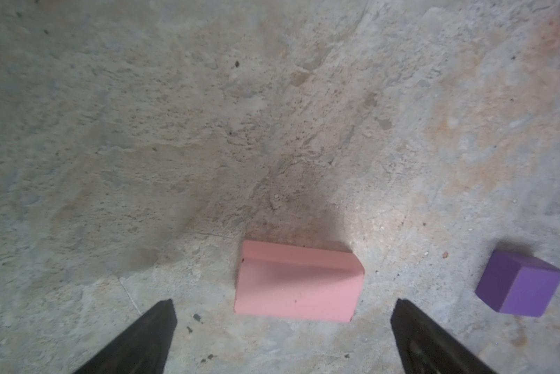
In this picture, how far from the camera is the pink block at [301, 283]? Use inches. 4.4
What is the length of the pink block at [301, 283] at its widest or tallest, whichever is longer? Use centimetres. 6.0
